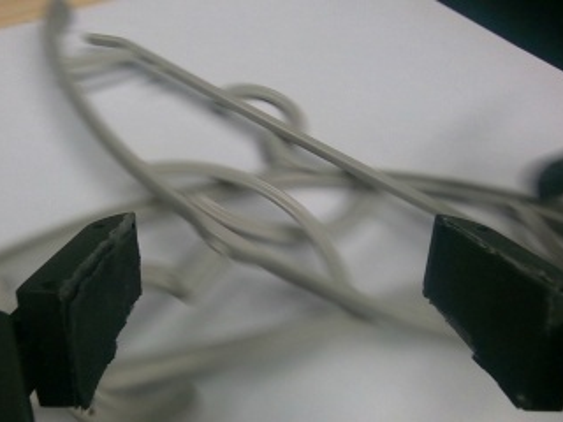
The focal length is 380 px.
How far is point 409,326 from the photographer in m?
0.206

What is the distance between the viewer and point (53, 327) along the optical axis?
61 mm

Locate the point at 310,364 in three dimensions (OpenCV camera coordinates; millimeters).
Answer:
(13, 72, 181)

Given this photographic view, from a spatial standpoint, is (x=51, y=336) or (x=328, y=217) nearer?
(x=51, y=336)

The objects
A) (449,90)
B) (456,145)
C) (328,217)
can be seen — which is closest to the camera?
(328,217)

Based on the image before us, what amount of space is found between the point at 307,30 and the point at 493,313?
1.080ft

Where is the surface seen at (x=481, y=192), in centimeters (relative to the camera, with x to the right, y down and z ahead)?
(13.6, -1.3, 27.2)

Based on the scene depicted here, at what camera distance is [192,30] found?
312 mm

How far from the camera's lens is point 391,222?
0.244 meters

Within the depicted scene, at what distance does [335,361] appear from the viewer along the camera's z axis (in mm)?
185

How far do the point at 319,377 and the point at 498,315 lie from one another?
11.7 cm

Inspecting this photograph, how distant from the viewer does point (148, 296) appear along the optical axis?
0.179 meters

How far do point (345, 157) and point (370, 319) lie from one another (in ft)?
0.354

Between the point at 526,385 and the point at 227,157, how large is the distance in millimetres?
198

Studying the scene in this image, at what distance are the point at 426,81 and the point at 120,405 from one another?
33.7cm

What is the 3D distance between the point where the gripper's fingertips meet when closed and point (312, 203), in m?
0.124

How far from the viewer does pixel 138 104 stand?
249 mm

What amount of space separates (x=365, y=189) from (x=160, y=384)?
0.540ft

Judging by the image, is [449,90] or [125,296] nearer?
[125,296]

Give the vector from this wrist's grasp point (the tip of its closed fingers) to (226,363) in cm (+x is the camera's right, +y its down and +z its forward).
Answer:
(-2.5, 6.2, 5.8)

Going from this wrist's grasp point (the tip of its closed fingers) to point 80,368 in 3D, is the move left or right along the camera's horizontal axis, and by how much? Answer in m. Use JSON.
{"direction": "left", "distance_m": 0.036}

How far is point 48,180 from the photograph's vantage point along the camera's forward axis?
0.201m

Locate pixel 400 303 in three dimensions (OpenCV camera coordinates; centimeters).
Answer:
(6.4, 5.0, 21.2)

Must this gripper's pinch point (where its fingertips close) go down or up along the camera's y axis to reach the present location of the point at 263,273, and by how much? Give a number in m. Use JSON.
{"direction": "down", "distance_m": 0.025}

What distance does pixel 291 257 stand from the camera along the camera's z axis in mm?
211

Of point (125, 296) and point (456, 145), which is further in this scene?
point (456, 145)

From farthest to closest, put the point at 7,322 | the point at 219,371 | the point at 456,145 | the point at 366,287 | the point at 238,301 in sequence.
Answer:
the point at 456,145 > the point at 366,287 > the point at 238,301 > the point at 219,371 > the point at 7,322
